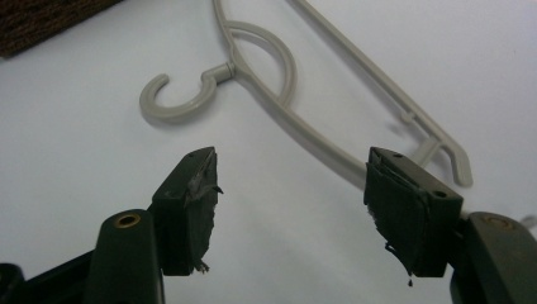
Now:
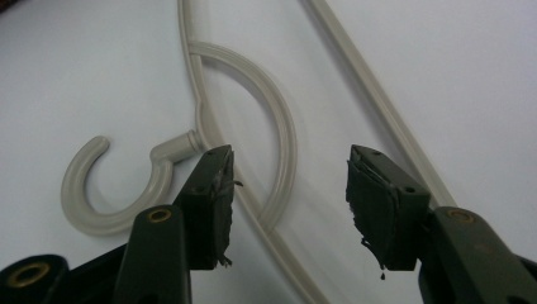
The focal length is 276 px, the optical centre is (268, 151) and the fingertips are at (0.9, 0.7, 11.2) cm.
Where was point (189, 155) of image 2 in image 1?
[227, 77]
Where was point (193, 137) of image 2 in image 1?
[230, 64]
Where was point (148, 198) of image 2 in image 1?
[200, 98]
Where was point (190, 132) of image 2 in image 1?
[228, 62]
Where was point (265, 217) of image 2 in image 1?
[281, 99]
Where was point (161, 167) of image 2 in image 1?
[210, 81]
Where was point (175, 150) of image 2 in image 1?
[218, 71]
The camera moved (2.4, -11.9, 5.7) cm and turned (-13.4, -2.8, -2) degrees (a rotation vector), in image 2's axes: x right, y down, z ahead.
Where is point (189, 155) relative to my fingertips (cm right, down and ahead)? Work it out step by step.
Match in image 1: (227, 77)
Lens distortion: small
Corrected for the turn = (227, 77) rotated by (13.4, 2.8, 2) degrees = (241, 1)
Parallax in y = 1 - 155 = -154 px
Pixels from centre = 1 - 151 = -150 px
Depth = (focal length * move down - pixels from centre * move ahead) / parallax = (276 * (-11.9) - (-150) * 5.7) / (-154) = (-3284.4 - (-855)) / (-154) = -2429.4 / (-154) = 15.8 cm
Right of the camera = (x - centre x) * depth / focal length = (189 - 268) * 15.8 / 276 = -4.5 cm
Down from the camera = (y - centre y) * depth / focal length = (155 - 151) * 15.8 / 276 = 0.2 cm
Offset = (right, down, depth) - fingertips = (-4.5, 0.2, 15.8) - (0.9, 0.7, 11.2) = (-5.4, -0.5, 4.6) cm
Is that point where the fingertips would close? no
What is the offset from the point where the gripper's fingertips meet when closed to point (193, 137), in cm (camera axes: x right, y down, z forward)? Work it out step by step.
Match in image 1: (230, 64)
Lens distortion: small
Corrected for the turn = (230, 64) rotated by (13.4, 2.8, 2) degrees = (245, -15)
Parallax in y = -15 - 137 = -152 px
Pixels from centre = -15 - 151 = -166 px
Depth = (focal length * move down - pixels from centre * move ahead) / parallax = (276 * (-11.9) - (-166) * 5.7) / (-152) = (-3284.4 - (-946.2)) / (-152) = -2338.2 / (-152) = 15.4 cm
Right of the camera = (x - centre x) * depth / focal length = (193 - 268) * 15.4 / 276 = -4.2 cm
Down from the camera = (y - centre y) * depth / focal length = (137 - 151) * 15.4 / 276 = -0.8 cm
Offset = (right, down, depth) - fingertips = (-4.2, -0.8, 15.4) - (0.9, 0.7, 11.2) = (-5.1, -1.5, 4.2) cm
Is that point where the fingertips would close? no
